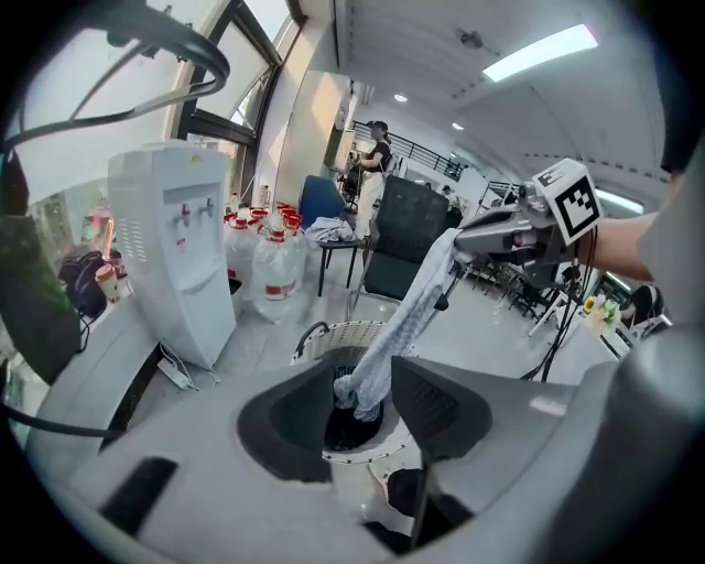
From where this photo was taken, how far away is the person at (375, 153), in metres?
1.771 metres
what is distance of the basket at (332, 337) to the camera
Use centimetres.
53.6 centimetres
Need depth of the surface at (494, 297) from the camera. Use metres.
2.521 metres
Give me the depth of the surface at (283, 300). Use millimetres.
908 millimetres
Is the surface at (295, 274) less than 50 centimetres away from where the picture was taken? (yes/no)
no
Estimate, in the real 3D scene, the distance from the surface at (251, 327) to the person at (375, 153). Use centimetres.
220.7 centimetres
